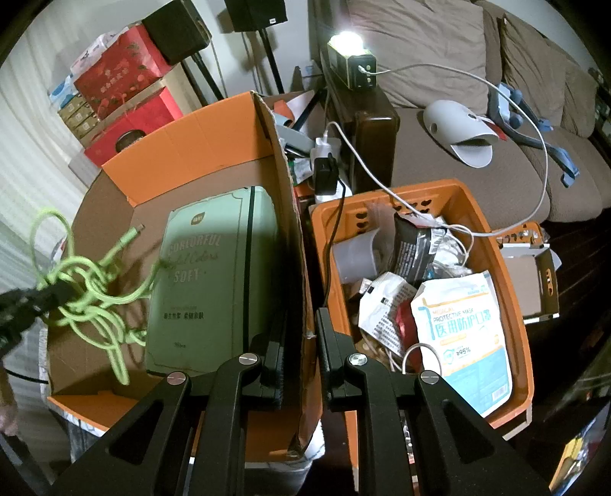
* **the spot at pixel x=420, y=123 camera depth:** 52.6 cm
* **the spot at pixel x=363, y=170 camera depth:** 39.5 cm
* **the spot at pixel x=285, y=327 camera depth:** 10.2 cm
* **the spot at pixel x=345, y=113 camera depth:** 34.9 cm
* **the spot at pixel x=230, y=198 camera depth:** 14.6 cm
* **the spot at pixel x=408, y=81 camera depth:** 50.9 cm
